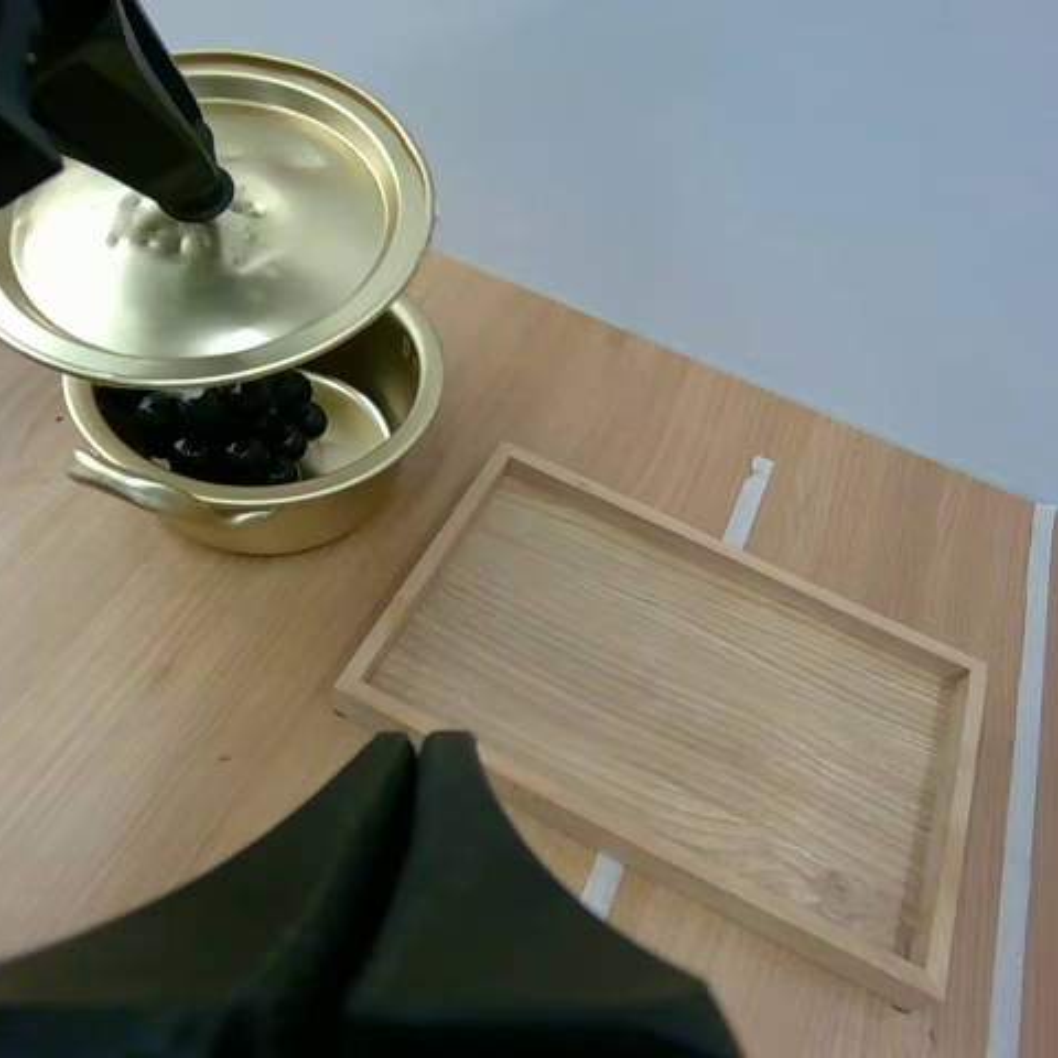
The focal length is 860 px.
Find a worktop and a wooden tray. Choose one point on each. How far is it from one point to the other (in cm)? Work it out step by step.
Worktop: at (76, 706), depth ≈ 35.2 cm
Wooden tray: at (655, 523), depth ≈ 42.2 cm
Gap in the image plane ≈ 26.3 cm
Depth gap = 42.2 − 35.2 = 7.0 cm
Distance = √(gap in the image plane² + depth gap²) = √(26.3² + 7.0²) = 27.2 cm
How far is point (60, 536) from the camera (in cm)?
39.7
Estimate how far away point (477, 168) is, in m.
0.501
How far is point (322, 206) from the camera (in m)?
0.319
